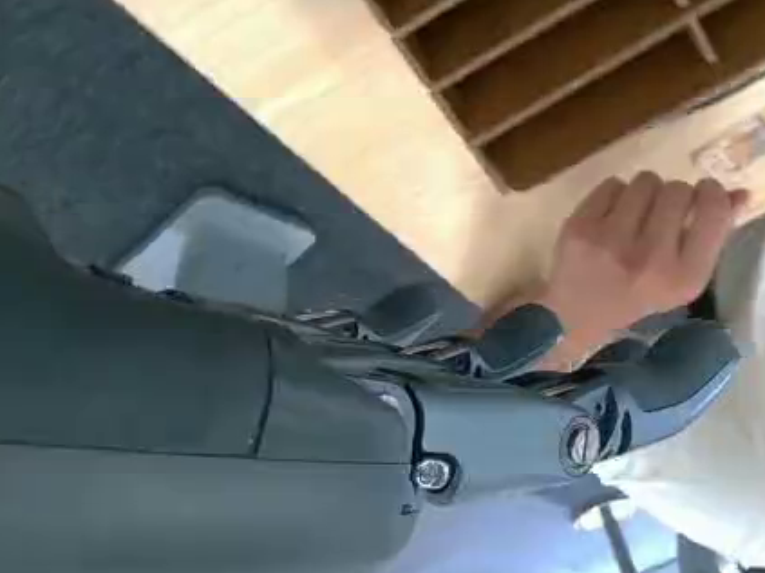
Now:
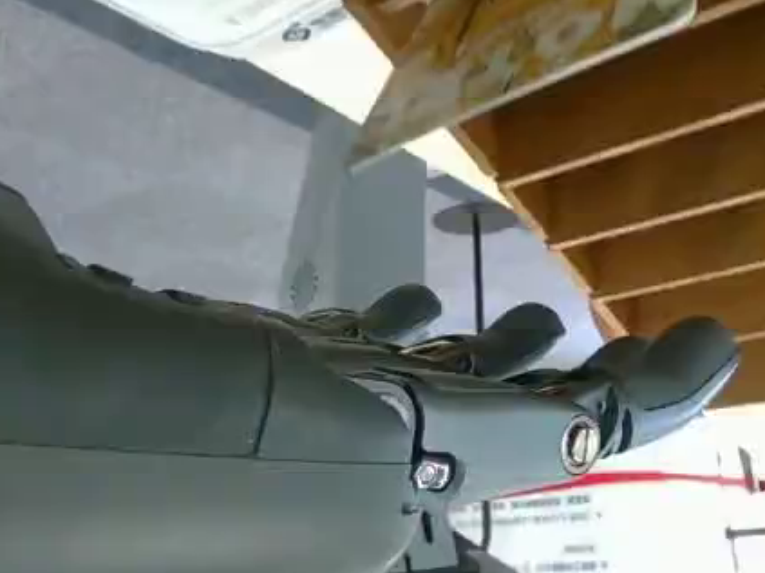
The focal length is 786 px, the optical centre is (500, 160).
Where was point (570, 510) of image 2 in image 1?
out of view
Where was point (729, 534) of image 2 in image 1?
out of view
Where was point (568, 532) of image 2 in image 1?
out of view
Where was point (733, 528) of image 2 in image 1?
out of view
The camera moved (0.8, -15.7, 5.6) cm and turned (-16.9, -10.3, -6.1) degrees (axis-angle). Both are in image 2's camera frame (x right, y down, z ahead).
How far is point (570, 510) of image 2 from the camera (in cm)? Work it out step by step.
Match in image 1: out of view, so can't triangulate
Estimated depth ~ 515.8 cm
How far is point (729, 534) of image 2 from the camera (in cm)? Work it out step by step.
Match in image 1: out of view, so can't triangulate
Estimated depth ~ 527.3 cm
